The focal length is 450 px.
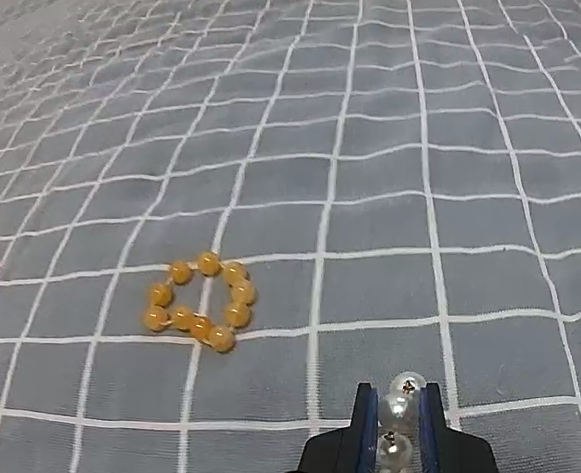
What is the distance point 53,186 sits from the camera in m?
0.282

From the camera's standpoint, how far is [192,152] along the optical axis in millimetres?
272

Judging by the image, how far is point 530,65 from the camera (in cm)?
29.5

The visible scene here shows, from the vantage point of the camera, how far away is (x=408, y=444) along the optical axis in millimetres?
111

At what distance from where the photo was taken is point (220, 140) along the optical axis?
0.276 meters

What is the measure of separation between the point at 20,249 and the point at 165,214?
4.04 inches

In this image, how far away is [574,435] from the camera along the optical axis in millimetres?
122

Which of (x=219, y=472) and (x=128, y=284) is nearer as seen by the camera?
(x=219, y=472)

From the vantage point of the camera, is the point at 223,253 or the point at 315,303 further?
the point at 223,253

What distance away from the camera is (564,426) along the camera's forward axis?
0.126 m

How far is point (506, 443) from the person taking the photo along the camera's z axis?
12.8 cm

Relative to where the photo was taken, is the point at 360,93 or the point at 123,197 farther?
the point at 360,93

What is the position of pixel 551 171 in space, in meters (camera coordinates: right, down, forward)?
(0.138, -0.039, 0.214)

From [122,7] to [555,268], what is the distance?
1.973ft

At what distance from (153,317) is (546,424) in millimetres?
160

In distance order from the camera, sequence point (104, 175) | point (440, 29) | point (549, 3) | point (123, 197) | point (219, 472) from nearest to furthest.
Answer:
point (219, 472) < point (123, 197) < point (104, 175) < point (440, 29) < point (549, 3)

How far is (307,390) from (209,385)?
0.038m

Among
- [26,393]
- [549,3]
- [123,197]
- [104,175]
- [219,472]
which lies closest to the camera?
[219,472]

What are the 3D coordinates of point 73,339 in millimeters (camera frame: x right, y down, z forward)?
(-103, 43, 190)

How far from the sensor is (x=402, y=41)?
1.115 feet

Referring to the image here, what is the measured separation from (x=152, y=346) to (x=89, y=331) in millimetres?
37

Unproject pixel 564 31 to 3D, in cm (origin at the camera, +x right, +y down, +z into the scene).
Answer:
(24.2, -20.4, 34.0)

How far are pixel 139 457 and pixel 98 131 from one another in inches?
9.71
